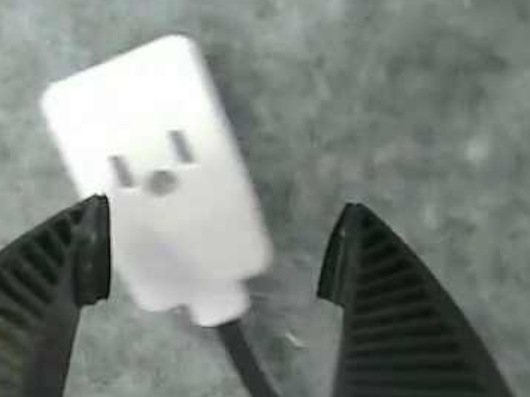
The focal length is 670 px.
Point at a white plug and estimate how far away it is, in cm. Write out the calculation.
Position in the image: (139, 126)
Edge pixels: (112, 60), (223, 323)
Span in pixels = √((223 − 112)² + (323 − 60)²) = 285 px
Actual span ≈ 5.8 cm
Distance = focal length × actual span ÷ span in pixels = 670 × 5.8 ÷ 285 = 13.6 cm
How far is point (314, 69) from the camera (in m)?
0.15
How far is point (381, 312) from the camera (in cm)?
9.8
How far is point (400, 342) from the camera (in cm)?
9.2
